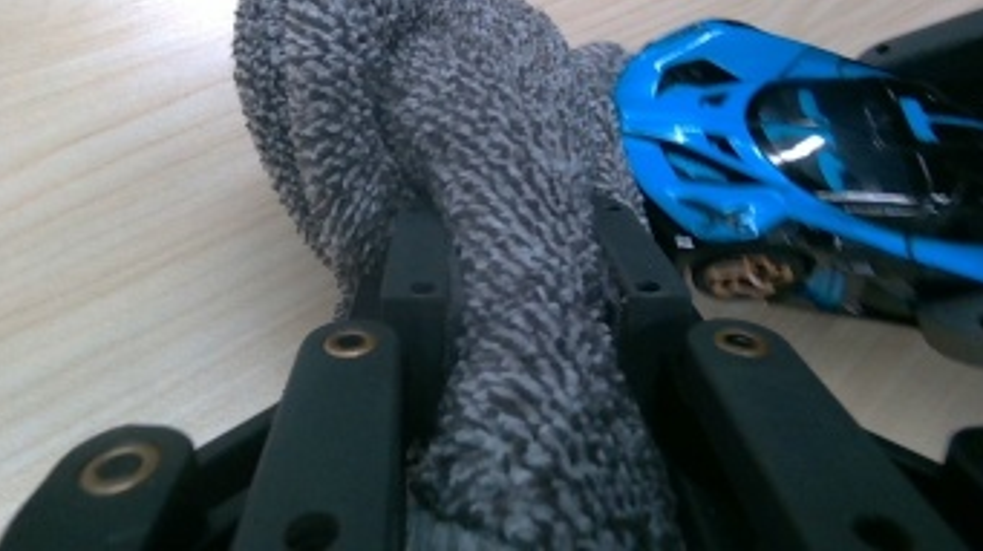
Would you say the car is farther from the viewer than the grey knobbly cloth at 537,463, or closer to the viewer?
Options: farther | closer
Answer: farther
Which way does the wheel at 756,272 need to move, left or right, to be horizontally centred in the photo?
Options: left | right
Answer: left
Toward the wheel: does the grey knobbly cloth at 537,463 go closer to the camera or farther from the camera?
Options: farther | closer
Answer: farther
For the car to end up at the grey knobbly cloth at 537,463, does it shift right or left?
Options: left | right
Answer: left
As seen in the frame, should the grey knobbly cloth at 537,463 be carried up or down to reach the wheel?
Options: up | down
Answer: up
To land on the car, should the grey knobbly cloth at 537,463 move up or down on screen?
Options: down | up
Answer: up
